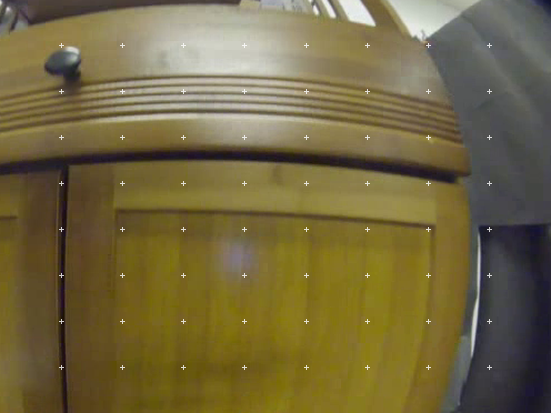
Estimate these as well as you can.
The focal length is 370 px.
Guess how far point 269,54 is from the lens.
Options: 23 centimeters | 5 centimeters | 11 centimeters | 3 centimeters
23 centimeters
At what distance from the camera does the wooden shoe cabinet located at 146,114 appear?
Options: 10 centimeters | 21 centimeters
21 centimeters
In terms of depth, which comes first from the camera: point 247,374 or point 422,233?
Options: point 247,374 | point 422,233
point 247,374
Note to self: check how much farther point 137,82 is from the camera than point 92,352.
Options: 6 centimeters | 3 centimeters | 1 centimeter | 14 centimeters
3 centimeters
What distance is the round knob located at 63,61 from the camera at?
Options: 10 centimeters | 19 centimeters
19 centimeters
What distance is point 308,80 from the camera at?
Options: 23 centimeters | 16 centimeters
23 centimeters
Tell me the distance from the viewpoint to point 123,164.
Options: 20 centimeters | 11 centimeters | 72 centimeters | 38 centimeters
20 centimeters
